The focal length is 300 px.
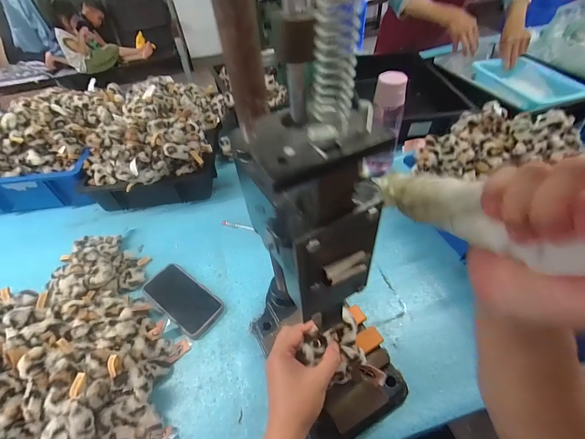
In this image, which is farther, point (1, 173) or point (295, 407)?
point (1, 173)

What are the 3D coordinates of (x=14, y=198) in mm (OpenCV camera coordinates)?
(-708, -54, 753)

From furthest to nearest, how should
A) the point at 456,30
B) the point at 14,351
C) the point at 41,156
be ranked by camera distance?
the point at 456,30 → the point at 41,156 → the point at 14,351

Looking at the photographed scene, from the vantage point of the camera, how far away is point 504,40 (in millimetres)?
1077

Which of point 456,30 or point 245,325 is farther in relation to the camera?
point 456,30

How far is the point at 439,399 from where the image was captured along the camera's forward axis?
16.93 inches

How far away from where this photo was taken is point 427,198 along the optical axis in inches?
9.27

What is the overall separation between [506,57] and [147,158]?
125.2 cm

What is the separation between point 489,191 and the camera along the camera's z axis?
0.628 feet

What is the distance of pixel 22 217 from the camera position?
31.45 inches

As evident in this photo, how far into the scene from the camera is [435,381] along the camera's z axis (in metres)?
0.446

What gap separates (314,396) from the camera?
34.1 centimetres

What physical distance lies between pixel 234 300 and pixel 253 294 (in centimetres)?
3.8

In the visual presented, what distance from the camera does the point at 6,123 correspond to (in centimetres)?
70.4

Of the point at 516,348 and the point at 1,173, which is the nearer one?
the point at 516,348

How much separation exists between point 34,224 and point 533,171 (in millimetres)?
1030

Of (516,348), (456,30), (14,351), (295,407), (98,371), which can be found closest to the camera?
(516,348)

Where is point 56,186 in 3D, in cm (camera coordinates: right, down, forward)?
(-58.6, -8.2, 73.5)

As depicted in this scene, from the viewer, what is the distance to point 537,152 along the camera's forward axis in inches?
22.38

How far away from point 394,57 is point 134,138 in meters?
0.944

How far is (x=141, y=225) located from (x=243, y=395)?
0.478 metres

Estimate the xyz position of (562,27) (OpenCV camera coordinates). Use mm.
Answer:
(1001, -711, 1099)

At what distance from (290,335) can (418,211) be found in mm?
235
